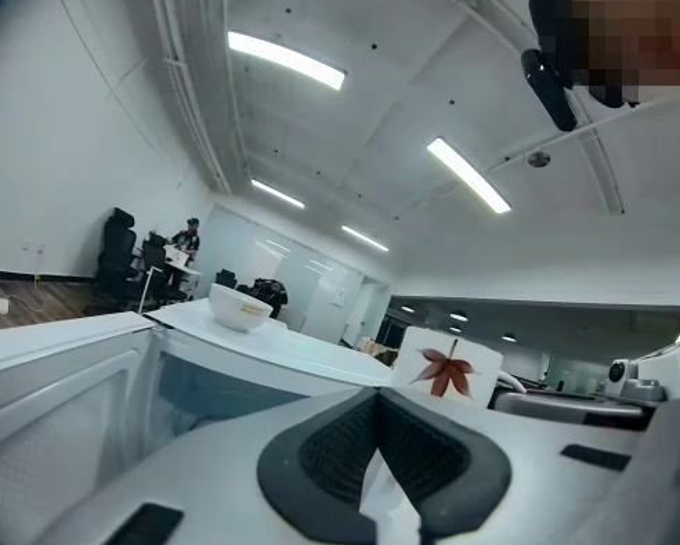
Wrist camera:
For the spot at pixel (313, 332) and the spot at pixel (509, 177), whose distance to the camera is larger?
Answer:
the spot at pixel (313, 332)
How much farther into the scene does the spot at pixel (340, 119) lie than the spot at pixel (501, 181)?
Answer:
0.57 meters
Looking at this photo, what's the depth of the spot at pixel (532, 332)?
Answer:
4.87 meters
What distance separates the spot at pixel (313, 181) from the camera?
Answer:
4.91 meters
